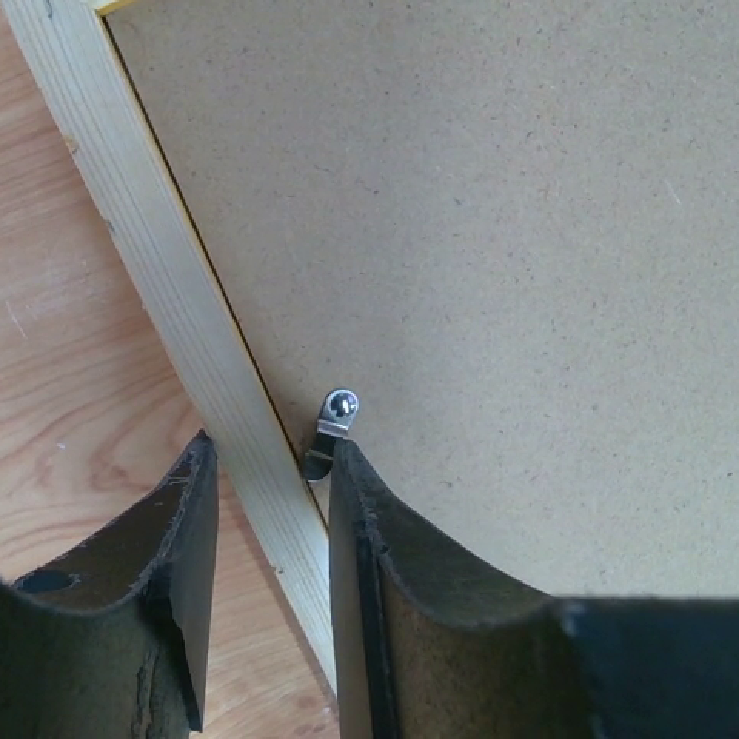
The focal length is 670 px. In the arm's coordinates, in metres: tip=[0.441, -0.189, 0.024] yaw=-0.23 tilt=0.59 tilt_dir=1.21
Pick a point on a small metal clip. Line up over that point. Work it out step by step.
Small metal clip: at (339, 407)
Spot straight below the gripper: (273, 443)
Error right in the image ≈ 0.016 m
Error up in the image ≈ 0.006 m
Image right, in the arm's axes = (cos(yaw), sin(yaw)) = (cos(-0.23), sin(-0.23)) = (0.974, -0.228)
Image up, in the arm's axes = (-sin(yaw), cos(yaw)) = (0.228, 0.974)
Move = error right × image right + error up × image up = 0.016 × (0.974, -0.228) + 0.006 × (0.228, 0.974) = (0.017, 0.002) m
Target = tip + move = (0.441, -0.189) + (0.017, 0.002) = (0.458, -0.187) m
Distance to move = √(0.017² + 0.002²) = 0.017 m
Lined up already (within 0.02 m)? 0.017 < 0.02, so yes
